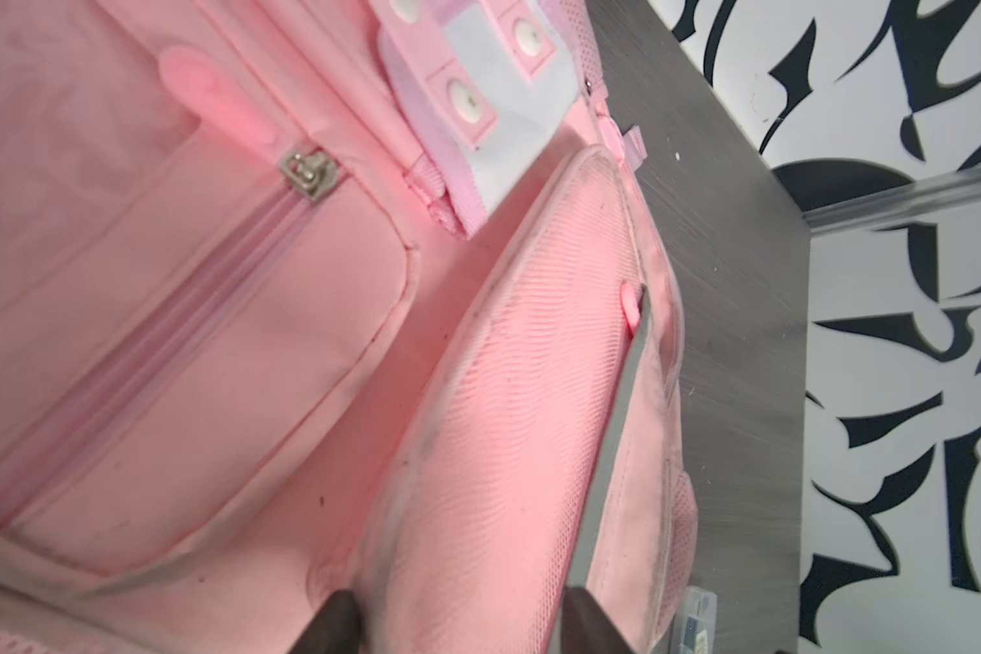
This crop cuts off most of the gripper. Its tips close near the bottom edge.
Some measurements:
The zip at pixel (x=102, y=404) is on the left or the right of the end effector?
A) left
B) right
A
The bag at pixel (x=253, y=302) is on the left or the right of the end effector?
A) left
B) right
A
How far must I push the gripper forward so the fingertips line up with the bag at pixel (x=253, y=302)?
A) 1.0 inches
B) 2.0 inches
B
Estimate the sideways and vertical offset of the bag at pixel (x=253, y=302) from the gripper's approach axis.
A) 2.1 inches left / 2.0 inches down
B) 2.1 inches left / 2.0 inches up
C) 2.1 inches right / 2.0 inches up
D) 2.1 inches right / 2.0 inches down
B
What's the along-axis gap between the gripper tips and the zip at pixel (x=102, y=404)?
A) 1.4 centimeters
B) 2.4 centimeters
B
